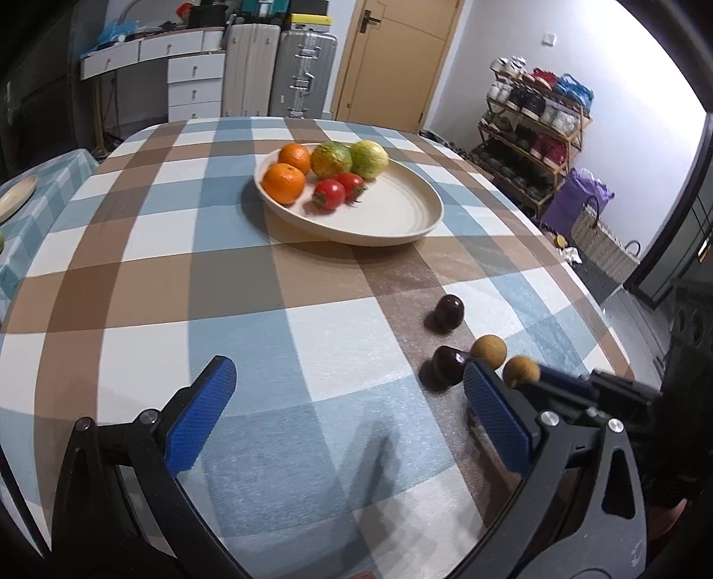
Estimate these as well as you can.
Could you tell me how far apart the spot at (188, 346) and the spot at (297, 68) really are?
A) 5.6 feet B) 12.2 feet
A
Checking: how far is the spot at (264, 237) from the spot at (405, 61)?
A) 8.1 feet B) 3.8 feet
A
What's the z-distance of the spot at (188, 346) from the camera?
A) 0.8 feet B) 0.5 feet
B
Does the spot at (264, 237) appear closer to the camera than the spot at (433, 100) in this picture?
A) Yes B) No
A
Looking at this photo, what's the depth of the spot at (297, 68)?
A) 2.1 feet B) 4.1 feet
B
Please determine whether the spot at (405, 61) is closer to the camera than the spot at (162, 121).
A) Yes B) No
B
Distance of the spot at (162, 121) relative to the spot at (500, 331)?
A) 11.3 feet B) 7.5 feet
B
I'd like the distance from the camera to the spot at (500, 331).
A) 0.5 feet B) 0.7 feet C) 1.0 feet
B
